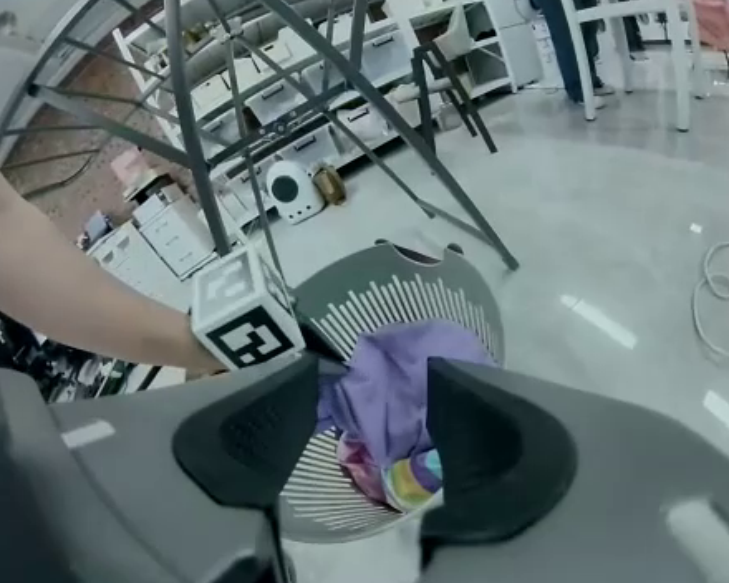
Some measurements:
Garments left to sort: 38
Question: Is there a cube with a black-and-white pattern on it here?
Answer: Yes, on the left.

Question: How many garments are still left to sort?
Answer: There are 38 garments left to sort.

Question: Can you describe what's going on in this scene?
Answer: A gripper with dark jaws is held over a slotted laundry basket containing a purple cloth and some multicoloured fabric. An arm reaches in from the left beside a cube with black-and-white markers. Behind the basket are a grey metal frame, white shelving and a shiny pale floor.

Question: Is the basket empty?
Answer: No, there is fabric inside it.

Question: At what distance from the camera does the point at pixel x=179, y=53 appear?
Answer: approx. 0.19 m

